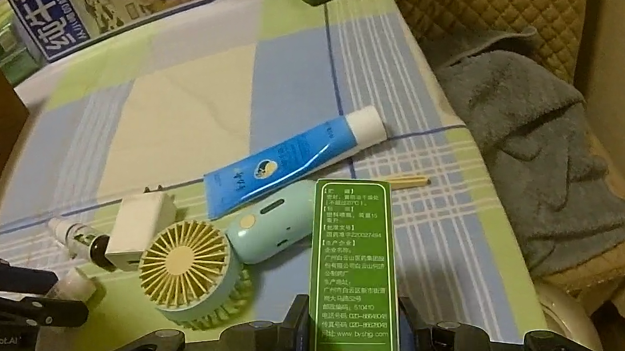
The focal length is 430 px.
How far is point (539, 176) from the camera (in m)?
0.59
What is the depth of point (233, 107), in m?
0.36
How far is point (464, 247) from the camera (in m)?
0.26
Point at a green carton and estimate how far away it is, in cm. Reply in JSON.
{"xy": [357, 301], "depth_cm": 12.7}
